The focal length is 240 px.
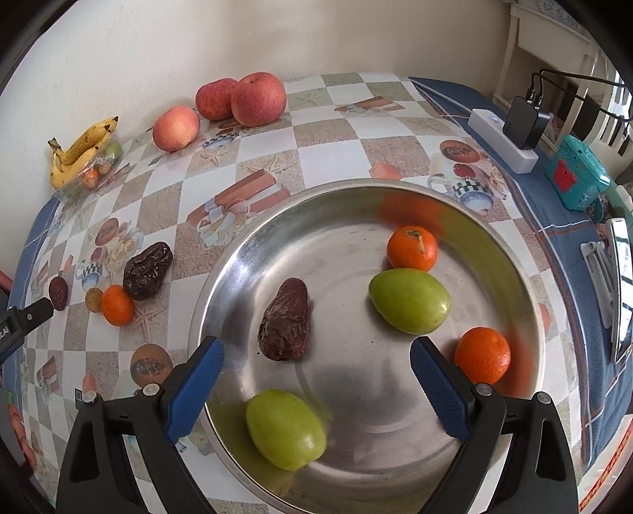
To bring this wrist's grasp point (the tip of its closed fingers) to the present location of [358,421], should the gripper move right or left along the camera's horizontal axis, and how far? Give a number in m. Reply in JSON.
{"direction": "right", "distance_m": 0.027}

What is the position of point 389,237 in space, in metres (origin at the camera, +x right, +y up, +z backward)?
(0.058, 0.027, -0.183)

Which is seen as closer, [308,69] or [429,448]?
[429,448]

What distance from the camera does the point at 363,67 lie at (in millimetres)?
334

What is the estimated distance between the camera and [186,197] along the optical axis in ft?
0.744

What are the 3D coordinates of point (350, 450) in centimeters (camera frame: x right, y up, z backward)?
(2.3, -11.5, -12.4)

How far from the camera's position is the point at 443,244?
0.562 feet

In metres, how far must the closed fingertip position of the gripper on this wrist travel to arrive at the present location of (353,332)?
0.039

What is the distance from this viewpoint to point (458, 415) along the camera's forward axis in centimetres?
6.0

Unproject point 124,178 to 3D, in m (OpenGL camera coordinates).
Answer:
(-0.306, 0.149, -0.277)

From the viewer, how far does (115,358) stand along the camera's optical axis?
0.161 m

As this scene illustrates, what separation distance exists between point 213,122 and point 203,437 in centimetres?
41.3

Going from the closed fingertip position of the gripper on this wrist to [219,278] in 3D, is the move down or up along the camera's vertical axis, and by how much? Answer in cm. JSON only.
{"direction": "up", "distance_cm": 3.2}

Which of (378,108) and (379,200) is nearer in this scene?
(379,200)

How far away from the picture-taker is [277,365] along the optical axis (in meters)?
0.153

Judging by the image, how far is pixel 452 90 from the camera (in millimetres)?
319

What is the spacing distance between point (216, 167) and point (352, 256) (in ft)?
0.601

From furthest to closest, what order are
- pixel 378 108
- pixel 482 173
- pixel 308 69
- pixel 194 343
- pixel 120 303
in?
1. pixel 308 69
2. pixel 378 108
3. pixel 482 173
4. pixel 120 303
5. pixel 194 343

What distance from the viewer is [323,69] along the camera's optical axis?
33.6 cm

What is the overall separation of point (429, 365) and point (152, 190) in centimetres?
32.8

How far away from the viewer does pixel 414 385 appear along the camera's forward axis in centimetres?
13.9

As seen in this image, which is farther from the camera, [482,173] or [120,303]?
[482,173]

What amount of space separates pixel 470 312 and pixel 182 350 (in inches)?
8.77

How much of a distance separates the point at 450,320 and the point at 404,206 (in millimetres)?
92

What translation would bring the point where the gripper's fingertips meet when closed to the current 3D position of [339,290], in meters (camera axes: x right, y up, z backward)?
(0.016, 0.023, -0.044)

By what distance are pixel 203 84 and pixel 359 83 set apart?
285mm

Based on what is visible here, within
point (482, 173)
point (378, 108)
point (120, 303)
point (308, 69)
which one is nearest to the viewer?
point (120, 303)
